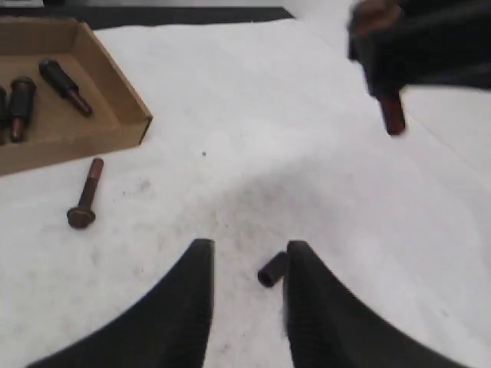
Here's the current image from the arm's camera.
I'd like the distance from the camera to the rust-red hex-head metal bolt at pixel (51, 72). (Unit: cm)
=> 37.2
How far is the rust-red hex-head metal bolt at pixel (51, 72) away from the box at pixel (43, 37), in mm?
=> 50
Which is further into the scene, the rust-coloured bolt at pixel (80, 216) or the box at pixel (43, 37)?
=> box
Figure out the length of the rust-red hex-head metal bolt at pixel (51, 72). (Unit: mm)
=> 75
